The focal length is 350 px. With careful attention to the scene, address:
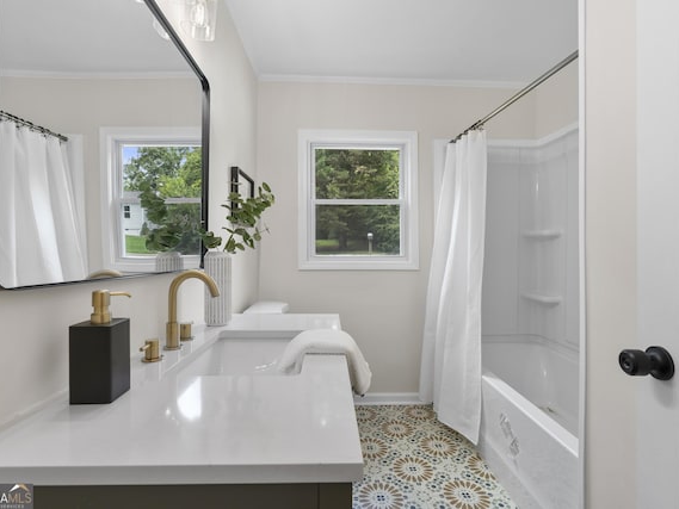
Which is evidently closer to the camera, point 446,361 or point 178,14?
point 178,14

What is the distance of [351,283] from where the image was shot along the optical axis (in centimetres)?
274

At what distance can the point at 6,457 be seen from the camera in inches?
19.6

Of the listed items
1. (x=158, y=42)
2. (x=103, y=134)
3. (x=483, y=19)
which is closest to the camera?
(x=103, y=134)

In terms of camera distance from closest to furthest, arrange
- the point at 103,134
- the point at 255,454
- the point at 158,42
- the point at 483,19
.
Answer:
the point at 255,454 < the point at 103,134 < the point at 158,42 < the point at 483,19

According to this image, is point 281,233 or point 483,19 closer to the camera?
point 483,19

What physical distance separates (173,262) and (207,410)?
73 cm

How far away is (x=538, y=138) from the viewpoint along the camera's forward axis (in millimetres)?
2731

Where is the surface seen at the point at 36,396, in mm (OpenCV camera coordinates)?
(-566, 265, 661)

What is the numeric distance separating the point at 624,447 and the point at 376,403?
1.95 metres

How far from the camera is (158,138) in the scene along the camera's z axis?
108cm

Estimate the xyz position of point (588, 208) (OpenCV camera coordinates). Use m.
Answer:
(0.73, -0.14, 1.04)

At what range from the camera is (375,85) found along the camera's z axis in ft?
8.98

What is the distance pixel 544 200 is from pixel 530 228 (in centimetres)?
23

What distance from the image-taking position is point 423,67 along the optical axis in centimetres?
256

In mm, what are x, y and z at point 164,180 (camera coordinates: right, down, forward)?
(-561, -236, 1132)

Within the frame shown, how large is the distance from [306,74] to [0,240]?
8.26 ft

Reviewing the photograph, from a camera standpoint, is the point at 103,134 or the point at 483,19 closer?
the point at 103,134

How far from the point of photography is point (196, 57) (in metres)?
1.44

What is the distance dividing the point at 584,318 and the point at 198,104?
156cm

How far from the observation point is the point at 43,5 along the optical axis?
678 millimetres

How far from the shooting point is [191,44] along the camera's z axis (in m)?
1.40

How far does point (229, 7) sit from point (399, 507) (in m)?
2.67
